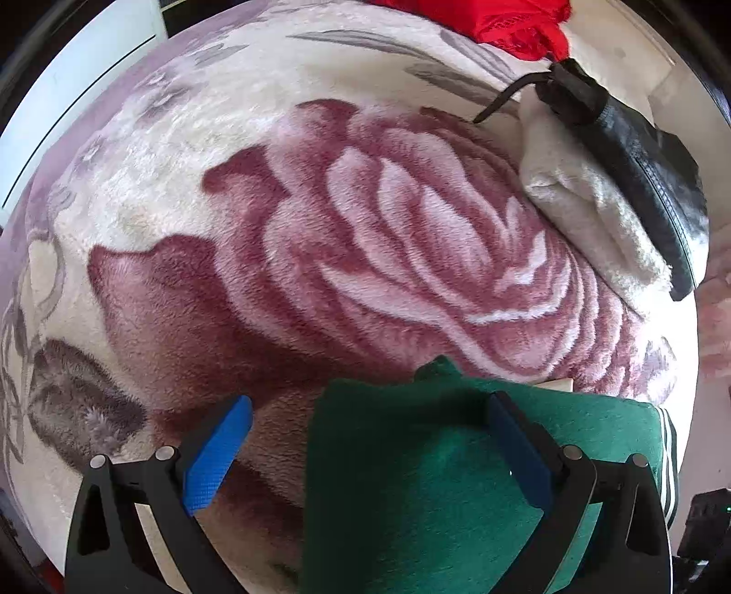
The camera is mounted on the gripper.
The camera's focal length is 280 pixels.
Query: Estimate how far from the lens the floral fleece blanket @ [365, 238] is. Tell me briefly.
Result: About 15.6cm from the camera.
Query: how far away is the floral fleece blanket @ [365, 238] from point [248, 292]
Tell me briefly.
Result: I get 7.0cm.
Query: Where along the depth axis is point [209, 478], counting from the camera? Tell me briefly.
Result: Roughly 7.0cm from the viewpoint.
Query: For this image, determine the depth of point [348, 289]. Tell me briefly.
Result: The camera is 14.5cm from point [348, 289].
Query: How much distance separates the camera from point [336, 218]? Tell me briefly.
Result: About 15.6cm from the camera.
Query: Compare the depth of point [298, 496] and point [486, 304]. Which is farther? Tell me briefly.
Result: Point [486, 304], it's more distant.
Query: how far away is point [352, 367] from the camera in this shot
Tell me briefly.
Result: Close to 13.5cm.
